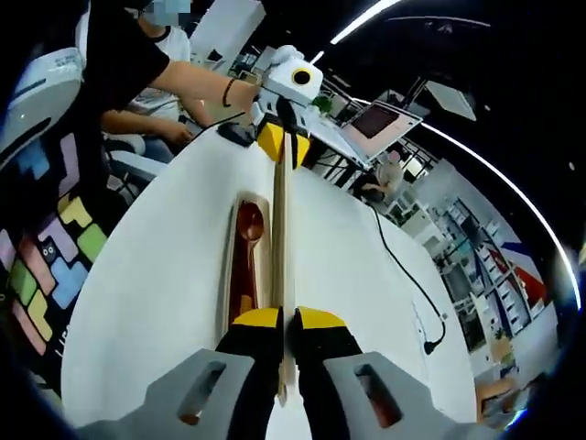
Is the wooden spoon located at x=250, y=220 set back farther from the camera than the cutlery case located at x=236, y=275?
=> yep
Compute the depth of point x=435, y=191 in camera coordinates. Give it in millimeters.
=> roughly 4309 mm
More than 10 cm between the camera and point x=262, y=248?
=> yep
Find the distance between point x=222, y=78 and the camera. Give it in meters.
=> roughly 0.283 m
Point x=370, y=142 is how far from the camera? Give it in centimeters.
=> roughly 57.1 cm
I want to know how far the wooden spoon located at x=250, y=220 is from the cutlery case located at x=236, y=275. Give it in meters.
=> roughly 0.075 m
